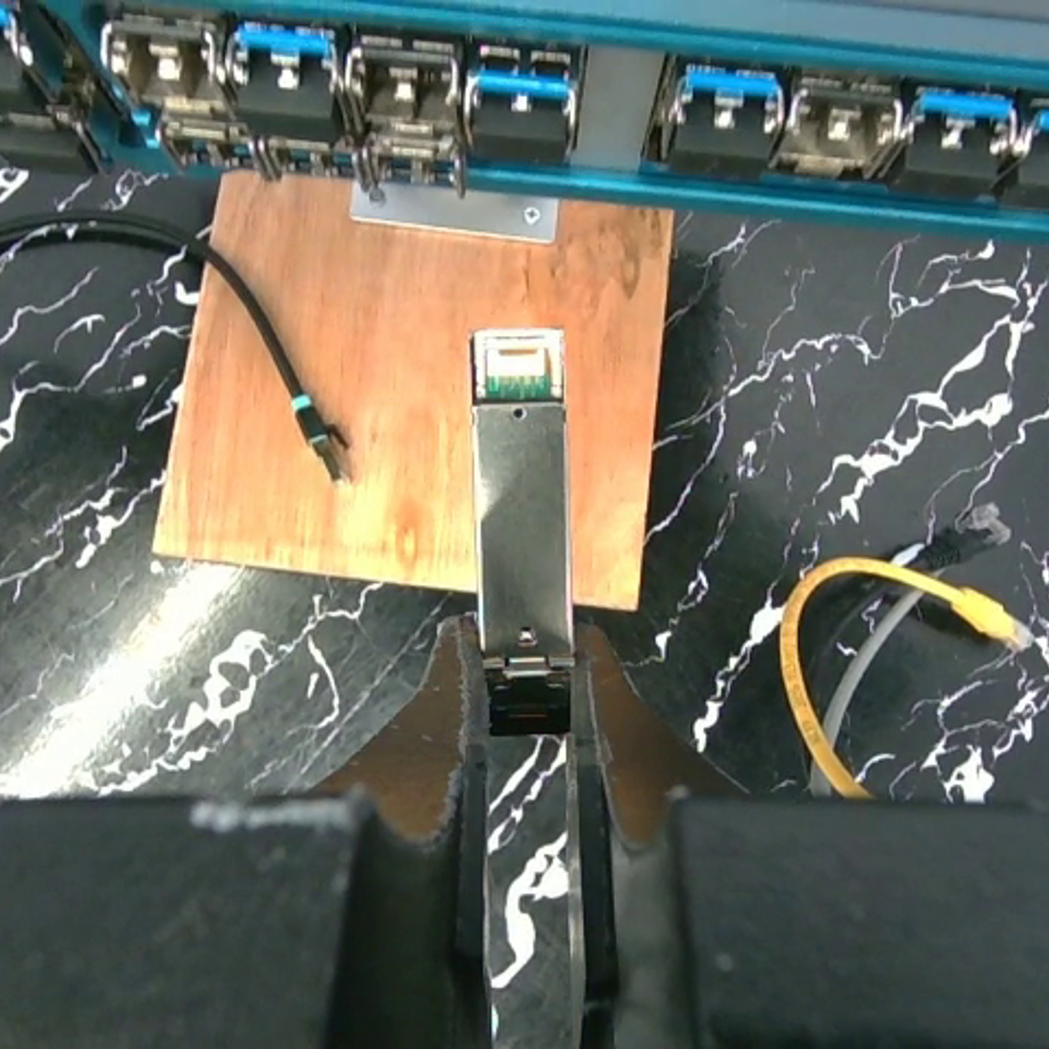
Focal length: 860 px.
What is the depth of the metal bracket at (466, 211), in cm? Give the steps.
Actual size ≈ 9.8 cm
Edge pixels: (353, 199), (555, 222)
Apparent size = √((555 - 353)² + (222 - 199)²) = 203 px
Distance from the camera = focal length × actual size / apparent size = 860 × 9.8 / 203 = 41.5 cm
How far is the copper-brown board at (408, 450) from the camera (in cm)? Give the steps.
Actual size ≈ 16.9 cm
Edge pixels: (394, 581), (433, 233)
Apparent size = √((433 - 394)² + (581 - 233)²) = 350 px
Distance from the camera = focal length × actual size / apparent size = 860 × 16.9 / 350 = 41.5 cm
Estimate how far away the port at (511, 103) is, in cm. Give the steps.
Actual size ≈ 1.4 cm
Edge pixels: (464, 103), (578, 103)
Apparent size = 578 - 464 = 114 px
Distance from the camera = focal length × actual size / apparent size = 860 × 1.4 / 114 = 10.6 cm
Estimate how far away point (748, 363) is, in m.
0.429
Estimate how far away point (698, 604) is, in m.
0.410
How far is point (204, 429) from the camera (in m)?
0.393
